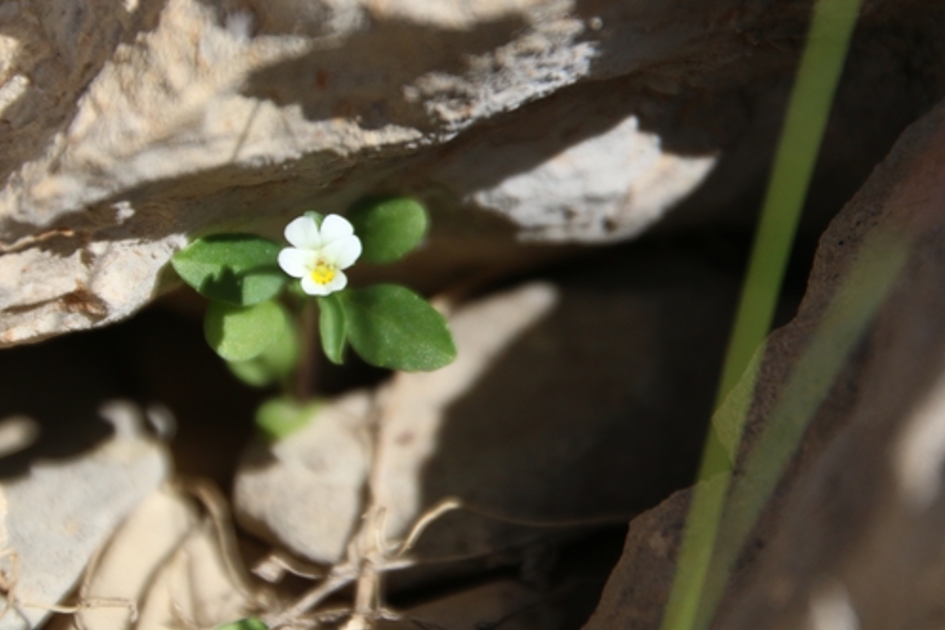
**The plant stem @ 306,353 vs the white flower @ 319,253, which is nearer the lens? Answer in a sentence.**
The white flower is in front.

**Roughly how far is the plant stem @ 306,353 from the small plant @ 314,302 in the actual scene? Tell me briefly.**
Straight line: 0.6 inches.

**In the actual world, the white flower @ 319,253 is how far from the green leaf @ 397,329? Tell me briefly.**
roughly 0.6 inches

